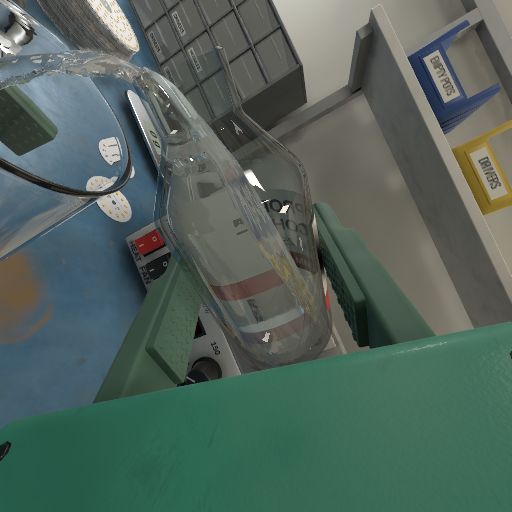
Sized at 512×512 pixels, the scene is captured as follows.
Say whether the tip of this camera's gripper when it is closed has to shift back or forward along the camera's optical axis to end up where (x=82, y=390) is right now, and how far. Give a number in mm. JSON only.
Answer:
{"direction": "forward", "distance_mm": 34}

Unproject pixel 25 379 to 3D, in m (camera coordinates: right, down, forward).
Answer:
(-0.140, 0.075, 0.154)

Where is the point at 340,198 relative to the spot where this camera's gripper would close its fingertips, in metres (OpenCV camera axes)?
(0.237, -0.147, 0.561)

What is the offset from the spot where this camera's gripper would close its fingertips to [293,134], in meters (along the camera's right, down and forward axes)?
(0.109, -0.335, 0.581)

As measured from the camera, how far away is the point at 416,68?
435mm

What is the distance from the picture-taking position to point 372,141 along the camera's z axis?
26.61 inches

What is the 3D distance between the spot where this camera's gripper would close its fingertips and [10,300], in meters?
0.162

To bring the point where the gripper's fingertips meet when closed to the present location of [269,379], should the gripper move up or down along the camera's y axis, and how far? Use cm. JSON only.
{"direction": "down", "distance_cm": 3.6}

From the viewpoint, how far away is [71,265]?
0.210 metres

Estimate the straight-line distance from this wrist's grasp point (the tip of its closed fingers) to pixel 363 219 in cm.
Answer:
63.1

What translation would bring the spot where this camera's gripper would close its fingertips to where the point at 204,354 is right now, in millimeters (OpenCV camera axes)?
(-50, 112, 108)

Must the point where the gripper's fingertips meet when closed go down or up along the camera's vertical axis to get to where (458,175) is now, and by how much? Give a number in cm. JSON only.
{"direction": "up", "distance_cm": 12.1}

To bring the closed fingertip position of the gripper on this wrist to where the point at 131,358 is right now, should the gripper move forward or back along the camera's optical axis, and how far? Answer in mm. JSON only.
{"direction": "back", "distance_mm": 69}

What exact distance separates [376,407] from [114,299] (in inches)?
9.74

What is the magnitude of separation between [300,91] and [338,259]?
680 millimetres

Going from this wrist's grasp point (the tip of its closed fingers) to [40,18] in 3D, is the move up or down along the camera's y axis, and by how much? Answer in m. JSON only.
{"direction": "up", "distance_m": 0.270}

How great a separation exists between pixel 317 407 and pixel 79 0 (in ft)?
1.601

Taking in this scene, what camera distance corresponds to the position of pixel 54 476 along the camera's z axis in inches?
1.70

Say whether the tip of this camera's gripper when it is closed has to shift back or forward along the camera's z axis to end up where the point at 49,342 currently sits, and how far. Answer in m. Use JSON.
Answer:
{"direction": "forward", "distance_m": 0.027}

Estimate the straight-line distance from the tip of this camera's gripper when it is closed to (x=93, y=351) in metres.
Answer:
0.161
